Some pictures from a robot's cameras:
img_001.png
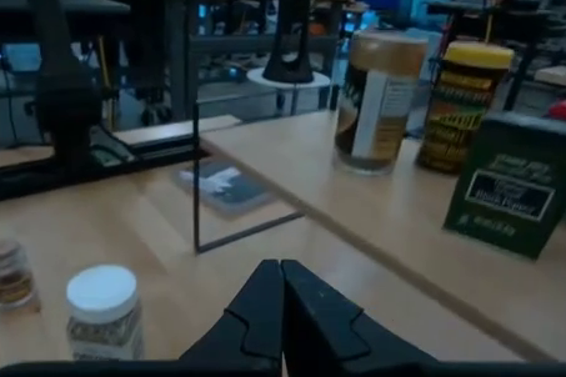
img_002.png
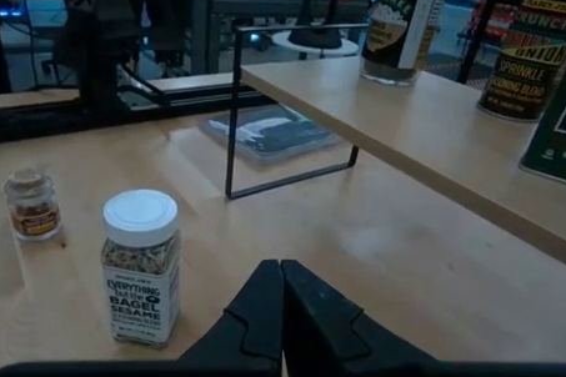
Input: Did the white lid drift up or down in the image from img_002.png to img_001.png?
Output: Down
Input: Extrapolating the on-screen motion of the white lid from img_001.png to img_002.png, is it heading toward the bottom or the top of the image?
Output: The top
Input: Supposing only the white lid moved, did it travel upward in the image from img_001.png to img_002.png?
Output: Yes
